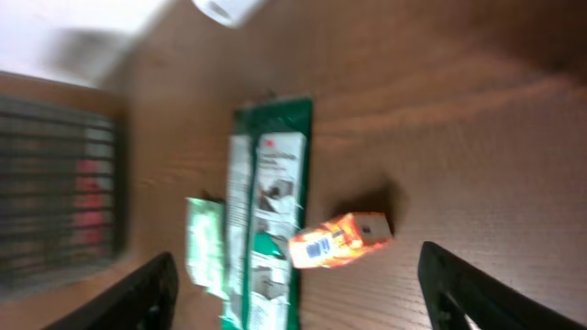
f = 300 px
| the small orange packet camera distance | 228 mm. |
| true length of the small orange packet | 85 mm. |
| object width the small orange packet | 35 mm. |
